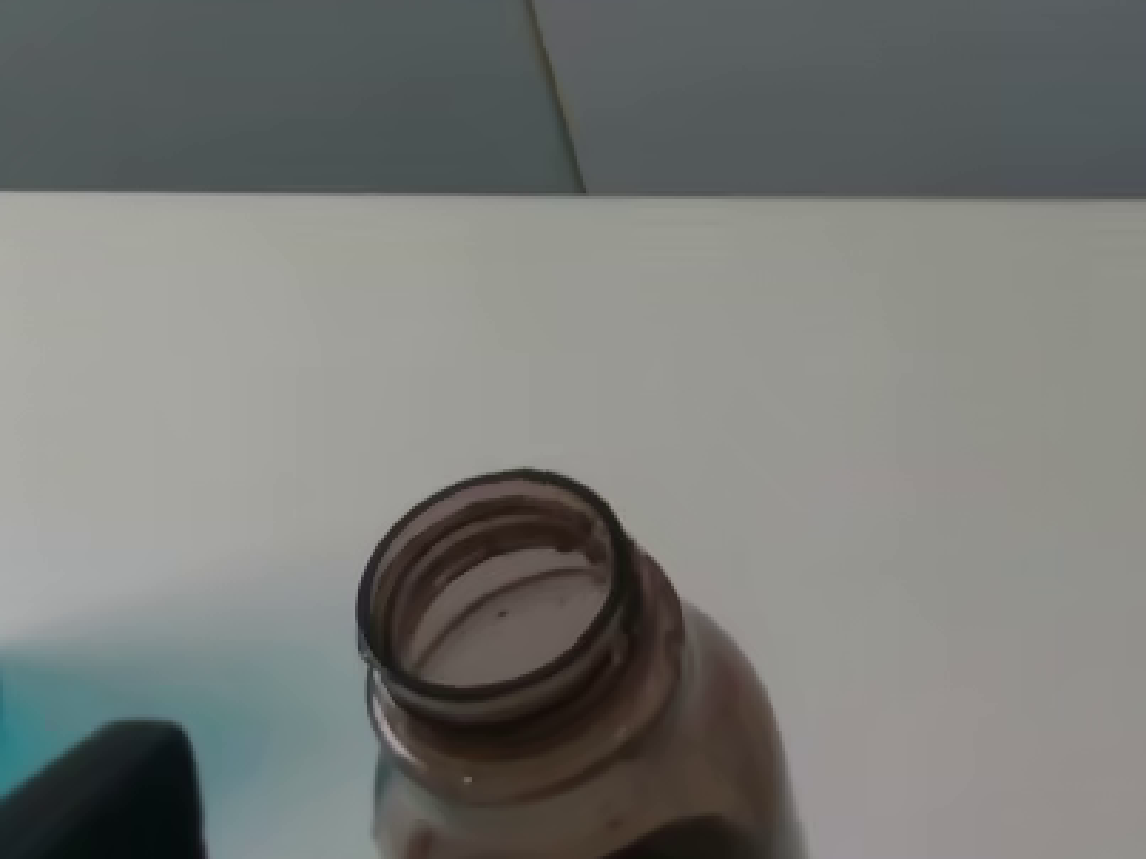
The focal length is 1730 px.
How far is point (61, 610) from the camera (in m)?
0.501
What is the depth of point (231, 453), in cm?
53.3
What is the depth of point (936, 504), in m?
0.497
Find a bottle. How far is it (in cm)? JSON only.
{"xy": [587, 834], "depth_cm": 24.8}
